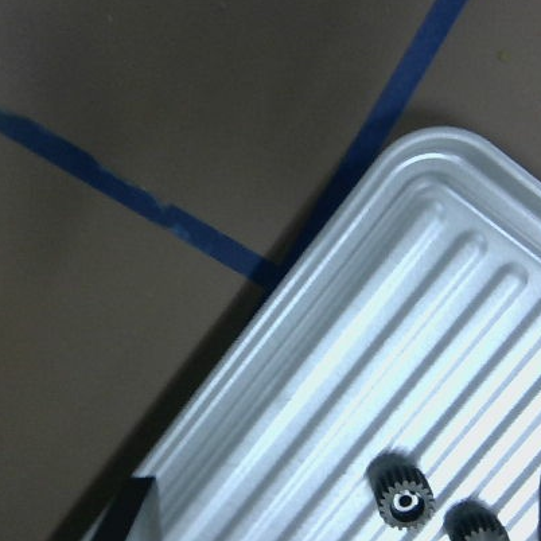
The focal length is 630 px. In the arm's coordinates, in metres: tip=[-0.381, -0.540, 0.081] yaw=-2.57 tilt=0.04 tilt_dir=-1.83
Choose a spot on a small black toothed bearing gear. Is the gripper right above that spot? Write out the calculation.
Small black toothed bearing gear: pixel (477, 532)
Spot straight below the gripper: (324, 391)
Error right in the image ≈ 0.058 m
Error up in the image ≈ -0.055 m
Image right, in the arm's axes = (cos(yaw), sin(yaw)) = (cos(-2.57), sin(-2.57)) = (-0.841, -0.541)
Image up, in the arm's axes = (-sin(yaw), cos(yaw)) = (0.541, -0.841)
Move = error right × image right + error up × image up = 0.058 × (-0.841, -0.541) + (-0.055) × (0.541, -0.841) = (-0.079, 0.015) m
Target = tip + move = (-0.381, -0.540) + (-0.079, 0.015) = (-0.460, -0.525) m
Length of the move = √((-0.079)² + 0.015²) = 0.080 m
Lined up (within 0.02 m)? 0.080 ≥ 0.02, so no
